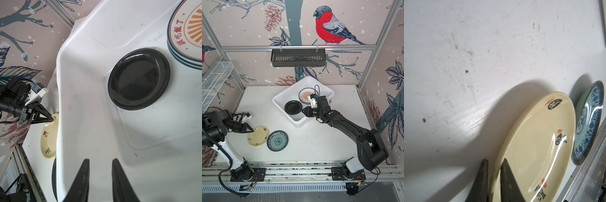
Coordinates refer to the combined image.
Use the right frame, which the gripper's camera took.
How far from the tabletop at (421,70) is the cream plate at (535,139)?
That's roughly 12.3 cm.

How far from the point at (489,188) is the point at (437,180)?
That's roughly 3.6 cm.

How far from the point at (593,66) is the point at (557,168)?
That's roughly 19.0 cm.

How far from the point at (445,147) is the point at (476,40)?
That's roughly 6.6 cm.

